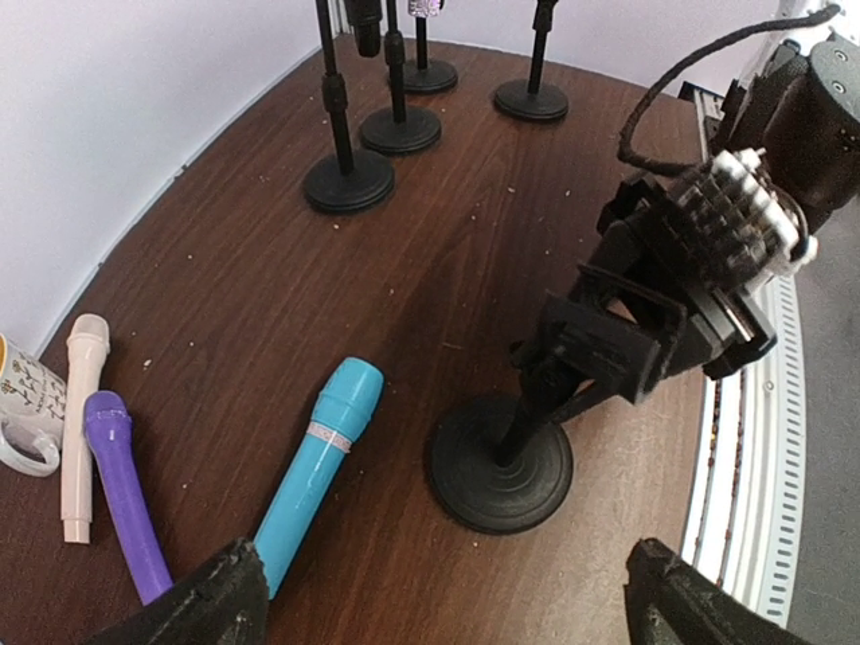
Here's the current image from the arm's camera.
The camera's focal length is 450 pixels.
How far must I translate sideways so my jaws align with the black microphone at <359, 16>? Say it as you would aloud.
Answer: left: eight centimetres
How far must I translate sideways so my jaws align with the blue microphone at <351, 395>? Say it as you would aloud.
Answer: left: seven centimetres
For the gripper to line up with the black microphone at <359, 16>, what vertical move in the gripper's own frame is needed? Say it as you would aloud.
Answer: up: twenty-one centimetres
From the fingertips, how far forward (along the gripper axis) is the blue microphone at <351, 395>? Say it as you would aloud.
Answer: twenty-three centimetres
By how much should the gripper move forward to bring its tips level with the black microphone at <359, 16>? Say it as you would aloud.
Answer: thirty-four centimetres
